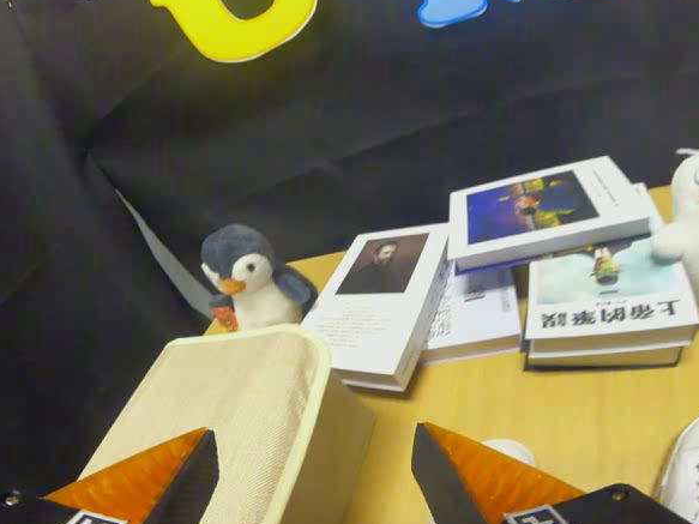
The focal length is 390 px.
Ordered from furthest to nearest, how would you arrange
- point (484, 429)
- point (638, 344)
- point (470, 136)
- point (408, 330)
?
point (470, 136) → point (408, 330) → point (484, 429) → point (638, 344)

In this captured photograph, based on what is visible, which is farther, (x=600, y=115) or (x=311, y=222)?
(x=311, y=222)

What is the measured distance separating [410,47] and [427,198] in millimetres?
328

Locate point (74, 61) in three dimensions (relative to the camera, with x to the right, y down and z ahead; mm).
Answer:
(-682, -605, 695)

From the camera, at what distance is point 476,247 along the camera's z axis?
16.68 inches

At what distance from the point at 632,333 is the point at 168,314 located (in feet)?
3.67

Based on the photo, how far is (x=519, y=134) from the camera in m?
0.60

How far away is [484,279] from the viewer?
47.2 centimetres

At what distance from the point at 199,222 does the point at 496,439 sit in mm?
884

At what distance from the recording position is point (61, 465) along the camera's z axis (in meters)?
0.65

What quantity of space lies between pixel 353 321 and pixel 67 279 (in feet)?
2.64

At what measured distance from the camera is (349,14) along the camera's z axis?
0.54m

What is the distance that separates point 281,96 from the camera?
679 mm

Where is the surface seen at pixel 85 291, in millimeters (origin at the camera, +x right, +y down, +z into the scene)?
(-682, 83, 856)

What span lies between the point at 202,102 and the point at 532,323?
0.76 meters

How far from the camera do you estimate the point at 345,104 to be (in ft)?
2.17

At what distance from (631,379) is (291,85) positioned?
28.61 inches

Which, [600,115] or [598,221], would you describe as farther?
[600,115]

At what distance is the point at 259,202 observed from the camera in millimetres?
861

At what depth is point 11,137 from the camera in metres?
0.69

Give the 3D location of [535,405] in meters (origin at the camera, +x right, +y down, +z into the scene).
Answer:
(0.184, 0.157, 0.329)

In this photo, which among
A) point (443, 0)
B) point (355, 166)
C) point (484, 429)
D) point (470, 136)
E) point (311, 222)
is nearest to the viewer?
point (484, 429)

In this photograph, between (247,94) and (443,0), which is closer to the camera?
(443,0)
